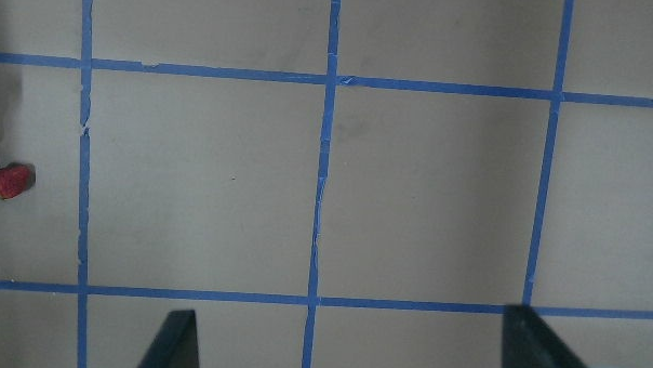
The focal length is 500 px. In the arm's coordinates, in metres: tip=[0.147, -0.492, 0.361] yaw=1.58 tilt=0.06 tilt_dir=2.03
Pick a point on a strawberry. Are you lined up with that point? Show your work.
Strawberry: pixel (8, 182)
Where the gripper would land: (306, 166)
Error right in the picture ≈ -0.289 m
Error up in the picture ≈ -0.004 m
Picture right, in the arm's axes = (cos(yaw), sin(yaw)) = (cos(1.58), sin(1.58)) = (-0.009, 1.000)
Picture up, in the arm's axes = (-sin(yaw), cos(yaw)) = (-1.000, -0.009)
Move = error right × picture right + error up × picture up = -0.289 × (-0.009, 1.000) + (-0.004) × (-1.000, -0.009) = (0.007, -0.289) m
Target = tip + move = (0.147, -0.492) + (0.007, -0.289) = (0.154, -0.781) m
Length of the move = √(0.007² + (-0.289)²) = 0.289 m
Lined up (within 0.02 m)? 0.289 ≥ 0.02, so no
